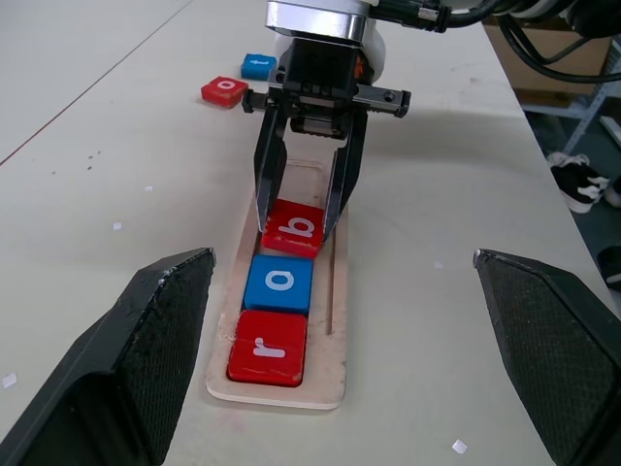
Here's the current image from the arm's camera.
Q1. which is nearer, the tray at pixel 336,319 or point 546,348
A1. Pretty sure it's point 546,348.

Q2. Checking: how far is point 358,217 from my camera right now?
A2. Maybe 0.238 meters.

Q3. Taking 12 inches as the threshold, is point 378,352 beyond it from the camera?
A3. Nope

